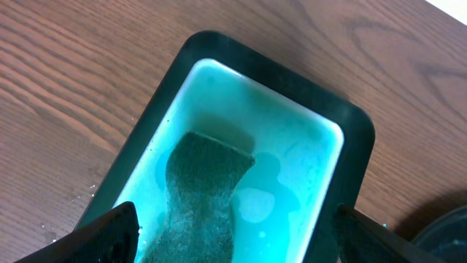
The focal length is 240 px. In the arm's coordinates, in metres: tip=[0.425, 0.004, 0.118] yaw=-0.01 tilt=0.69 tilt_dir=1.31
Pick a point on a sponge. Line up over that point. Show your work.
Sponge: at (208, 166)
Where the gripper would land: (209, 199)
Offset right in the picture ≈ -0.001 m
Offset up in the picture ≈ 0.025 m
Picture right, in the arm's axes = (cos(yaw), sin(yaw)) = (cos(-0.01), sin(-0.01)) = (1.000, -0.010)
Picture up, in the arm's axes = (-sin(yaw), cos(yaw)) = (0.010, 1.000)
Move = offset right × picture right + offset up × picture up = -0.001 × (1.000, -0.010) + 0.025 × (0.010, 1.000) = (-0.001, 0.025) m
Target = tip + move = (0.425, 0.004) + (-0.001, 0.025) = (0.424, 0.029) m
Length of the move = √((-0.001)² + 0.025²) = 0.025 m
Lined up before moving (within 0.02 m)? 0.025 ≥ 0.02, so no
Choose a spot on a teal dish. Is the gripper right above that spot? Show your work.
Teal dish: at (229, 96)
Where the gripper would land: (209, 199)
Offset right in the picture ≈ 0.019 m
Offset up in the picture ≈ 0.094 m
Picture right, in the arm's axes = (cos(yaw), sin(yaw)) = (cos(-0.01), sin(-0.01)) = (1.000, -0.010)
Picture up, in the arm's axes = (-sin(yaw), cos(yaw)) = (0.010, 1.000)
Move = offset right × picture right + offset up × picture up = 0.019 × (1.000, -0.010) + 0.094 × (0.010, 1.000) = (0.020, 0.094) m
Target = tip + move = (0.425, 0.004) + (0.020, 0.094) = (0.445, 0.098) m
Length of the move = √(0.020² + 0.094²) = 0.096 m
Lined up (within 0.02 m)? 0.096 ≥ 0.02, so no
